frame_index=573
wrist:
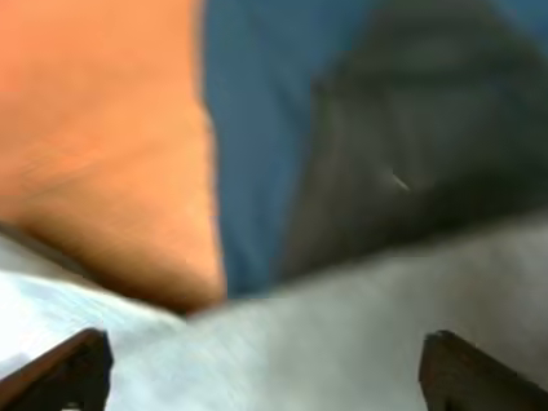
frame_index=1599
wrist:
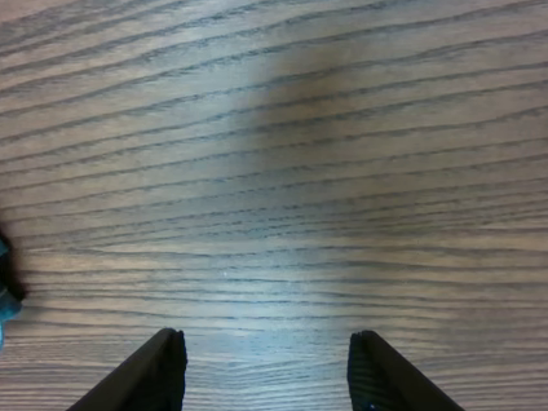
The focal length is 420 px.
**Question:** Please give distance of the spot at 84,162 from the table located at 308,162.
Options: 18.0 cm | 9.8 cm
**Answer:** 9.8 cm

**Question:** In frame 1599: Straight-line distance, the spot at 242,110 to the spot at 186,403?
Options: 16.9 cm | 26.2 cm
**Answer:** 16.9 cm

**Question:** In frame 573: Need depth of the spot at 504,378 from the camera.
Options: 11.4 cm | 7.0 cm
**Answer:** 7.0 cm

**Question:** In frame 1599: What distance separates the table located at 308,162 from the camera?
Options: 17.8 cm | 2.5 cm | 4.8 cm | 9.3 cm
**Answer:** 17.8 cm

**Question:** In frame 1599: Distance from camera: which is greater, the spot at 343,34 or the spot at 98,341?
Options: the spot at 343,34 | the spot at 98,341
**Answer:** the spot at 98,341

